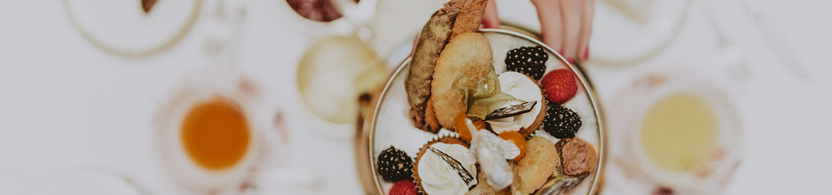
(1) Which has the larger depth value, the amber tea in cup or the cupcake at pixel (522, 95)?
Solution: The amber tea in cup
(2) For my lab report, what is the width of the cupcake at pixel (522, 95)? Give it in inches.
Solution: About 1.8 inches
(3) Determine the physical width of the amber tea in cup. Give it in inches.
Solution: About 2.4 inches
